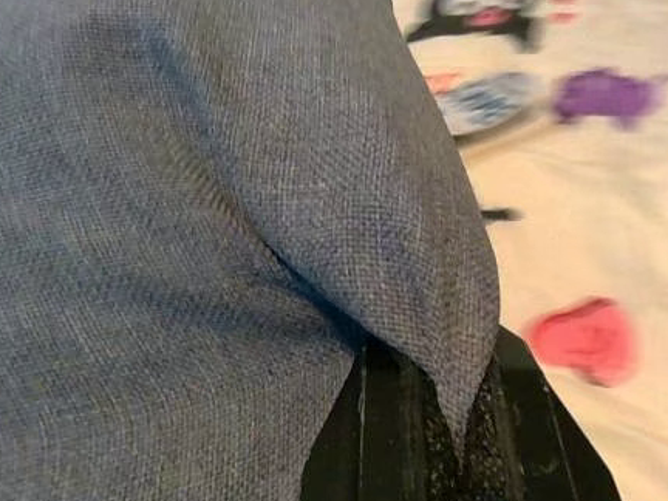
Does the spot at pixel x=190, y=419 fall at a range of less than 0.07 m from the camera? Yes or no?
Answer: No
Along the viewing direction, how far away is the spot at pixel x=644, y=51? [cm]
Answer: About 63.7 cm
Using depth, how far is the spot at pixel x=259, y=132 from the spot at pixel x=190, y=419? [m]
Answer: About 0.046 m
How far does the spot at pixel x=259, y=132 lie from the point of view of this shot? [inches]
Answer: About 4.1 in
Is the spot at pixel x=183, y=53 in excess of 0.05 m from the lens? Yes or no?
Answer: Yes
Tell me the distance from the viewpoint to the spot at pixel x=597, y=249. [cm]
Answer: About 47.2 cm
